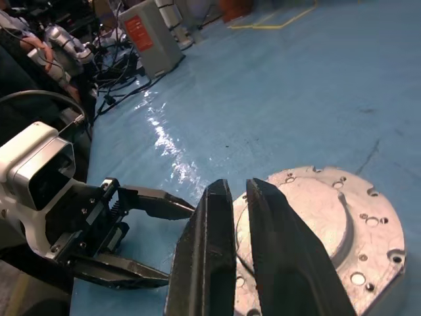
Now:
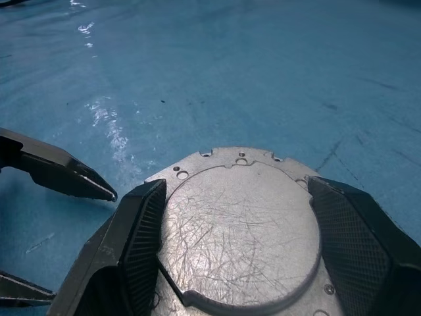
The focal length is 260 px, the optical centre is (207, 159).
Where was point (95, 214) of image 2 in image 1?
hidden
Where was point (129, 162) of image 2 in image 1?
hidden
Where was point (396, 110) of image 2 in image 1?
out of view
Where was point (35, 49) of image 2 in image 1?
[132, 134]
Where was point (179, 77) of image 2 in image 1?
[236, 124]
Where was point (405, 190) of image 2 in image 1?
out of view
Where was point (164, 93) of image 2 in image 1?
[227, 139]
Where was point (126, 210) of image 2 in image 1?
on the gripper
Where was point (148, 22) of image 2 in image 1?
[205, 88]
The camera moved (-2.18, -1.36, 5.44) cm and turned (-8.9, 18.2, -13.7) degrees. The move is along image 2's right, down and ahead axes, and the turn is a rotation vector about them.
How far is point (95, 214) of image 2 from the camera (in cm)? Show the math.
Same point in image 1: hidden, so can't triangulate
Depth by eye: about 15.2 cm
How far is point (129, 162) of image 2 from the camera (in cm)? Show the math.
Same point in image 1: hidden, so can't triangulate
Depth by eye: about 18.2 cm
